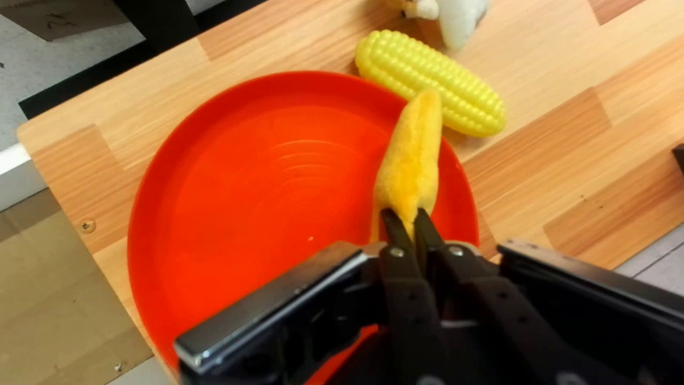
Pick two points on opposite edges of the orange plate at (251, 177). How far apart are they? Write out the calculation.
Physical span ~ 16.3 cm
Opposite edges: (129, 275), (400, 97)
Apparent span = sqrt((400 - 129)**2 + (275 - 97)**2) = 324 px
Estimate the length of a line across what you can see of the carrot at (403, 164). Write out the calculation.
Physical span ~ 2.5 cm
Opposite edges: (381, 163), (438, 167)
Apparent span = sqrt((438 - 381)**2 + (167 - 163)**2) = 57 px
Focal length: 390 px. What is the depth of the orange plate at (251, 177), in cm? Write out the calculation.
Depth = focal length * physical span / apparent span = 390 * 16.3 / 324 = 19.6 cm
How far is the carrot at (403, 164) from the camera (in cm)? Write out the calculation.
Depth = focal length * physical span / apparent span = 390 * 2.5 / 57 = 17.1 cm
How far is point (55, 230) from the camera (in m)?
0.283
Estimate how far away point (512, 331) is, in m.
0.087
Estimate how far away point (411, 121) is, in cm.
17.6
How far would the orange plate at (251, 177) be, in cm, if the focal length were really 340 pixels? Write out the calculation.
Depth = focal length * physical span / apparent span = 340 * 16.3 / 324 = 17.1 cm
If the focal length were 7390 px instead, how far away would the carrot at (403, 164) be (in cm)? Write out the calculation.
Depth = focal length * physical span / apparent span = 7390 * 2.5 / 57 = 324.1 cm
